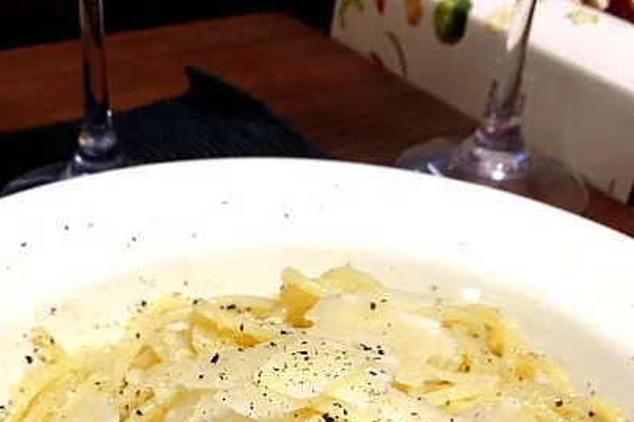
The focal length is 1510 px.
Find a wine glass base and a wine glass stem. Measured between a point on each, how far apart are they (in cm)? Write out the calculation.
Wine glass base: pixel (521, 184), depth ≈ 55.6 cm
Wine glass stem: pixel (93, 35), depth ≈ 51.2 cm
Difference across the image ≈ 16.0 cm
Depth difference = 55.6 - 51.2 = 4.4 cm
Straight-line distance = √(difference across the image² + depth difference²) = √(16.0² + 4.4²) = 16.6 cm
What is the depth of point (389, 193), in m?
0.481
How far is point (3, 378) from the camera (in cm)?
42.8
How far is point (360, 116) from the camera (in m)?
0.583
